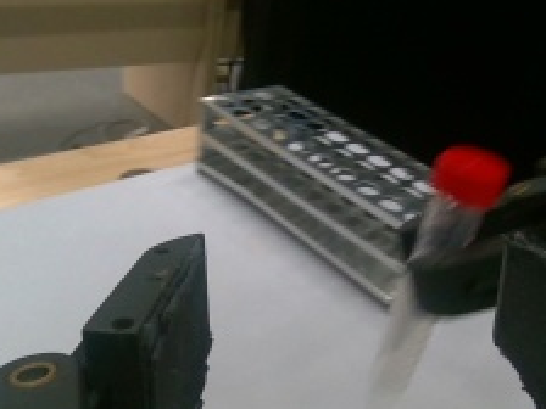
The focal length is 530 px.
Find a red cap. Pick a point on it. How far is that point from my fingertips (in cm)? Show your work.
Where the fingertips would meet: at (346, 275), depth ~ 11.2 cm
Red cap: at (469, 169), depth ~ 15.9 cm
Forward = object depth - fingertip depth = 15.9 - 11.2 = 4.7 cm
Right of the fingertips ~ 4.1 cm
Down from the fingertips ~ -3.1 cm
Straight-line distance = sqrt(forward**2 + right**2 + down**2) = sqrt(4.7**2 + 4.1**2 + (-3.1)**2) = 7.0 cm
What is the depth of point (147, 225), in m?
0.427
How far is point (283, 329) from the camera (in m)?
0.364
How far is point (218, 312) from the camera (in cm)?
36.5
